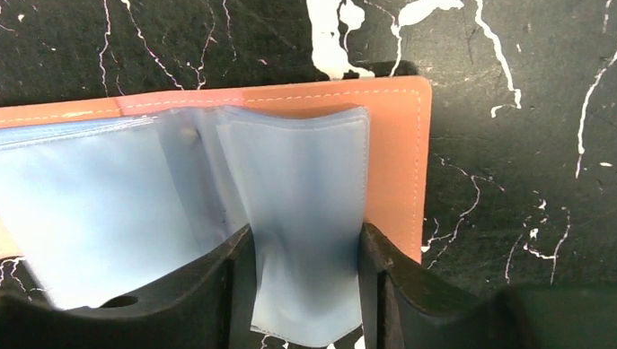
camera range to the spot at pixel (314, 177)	12.3 cm
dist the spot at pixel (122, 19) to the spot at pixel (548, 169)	15.3 cm
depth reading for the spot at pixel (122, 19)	12.2 cm
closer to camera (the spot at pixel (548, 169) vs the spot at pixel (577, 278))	the spot at pixel (548, 169)
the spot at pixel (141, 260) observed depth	14.8 cm
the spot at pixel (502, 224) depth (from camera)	15.1 cm
